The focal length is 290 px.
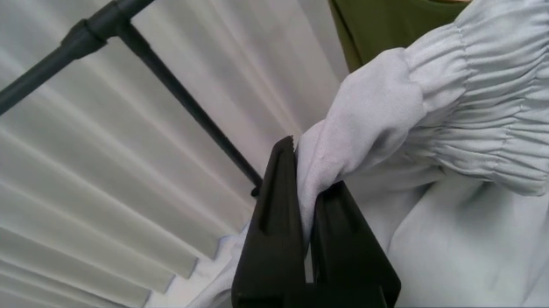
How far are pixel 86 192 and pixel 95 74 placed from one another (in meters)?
0.483

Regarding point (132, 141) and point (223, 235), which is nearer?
point (132, 141)

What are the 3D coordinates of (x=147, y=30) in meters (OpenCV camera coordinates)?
(-0.360, -0.350, 0.790)

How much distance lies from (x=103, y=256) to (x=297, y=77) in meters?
1.141

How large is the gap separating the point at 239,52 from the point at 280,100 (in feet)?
0.789

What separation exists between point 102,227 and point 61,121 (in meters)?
0.513

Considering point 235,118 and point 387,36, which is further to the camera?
point 235,118

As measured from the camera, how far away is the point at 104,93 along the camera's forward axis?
85.6 centimetres

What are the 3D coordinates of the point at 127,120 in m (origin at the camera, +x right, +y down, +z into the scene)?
(-0.506, -0.116, 0.959)

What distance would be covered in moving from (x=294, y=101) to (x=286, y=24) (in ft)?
0.937

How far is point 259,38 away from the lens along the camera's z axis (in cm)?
92.3

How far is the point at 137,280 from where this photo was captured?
1.397 metres

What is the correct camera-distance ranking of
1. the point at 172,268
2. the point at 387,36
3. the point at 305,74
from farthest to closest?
1. the point at 172,268
2. the point at 305,74
3. the point at 387,36

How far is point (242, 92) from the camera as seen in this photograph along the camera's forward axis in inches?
40.84

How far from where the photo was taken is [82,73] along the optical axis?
0.793 meters

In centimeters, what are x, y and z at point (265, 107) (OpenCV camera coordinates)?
(-4.0, -18.4, 111.4)

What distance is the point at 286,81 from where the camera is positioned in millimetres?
1048

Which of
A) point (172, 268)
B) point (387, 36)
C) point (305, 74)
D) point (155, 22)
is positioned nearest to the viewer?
point (387, 36)

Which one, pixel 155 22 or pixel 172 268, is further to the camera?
pixel 172 268

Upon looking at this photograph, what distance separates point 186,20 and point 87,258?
108.6 centimetres

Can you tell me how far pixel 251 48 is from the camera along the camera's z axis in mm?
934

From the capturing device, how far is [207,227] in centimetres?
139.7

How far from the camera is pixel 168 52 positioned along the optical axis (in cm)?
85.4
